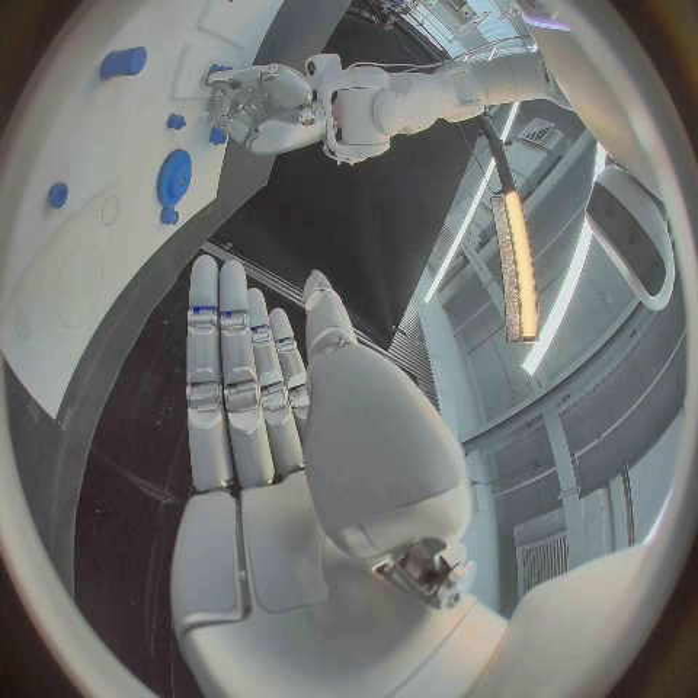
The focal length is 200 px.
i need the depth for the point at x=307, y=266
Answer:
1183 mm
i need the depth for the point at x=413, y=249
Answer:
1299 mm
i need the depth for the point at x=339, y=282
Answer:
1287 mm
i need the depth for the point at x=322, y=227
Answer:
1111 mm
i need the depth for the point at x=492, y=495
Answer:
1764 mm
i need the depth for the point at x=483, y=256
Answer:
2581 mm
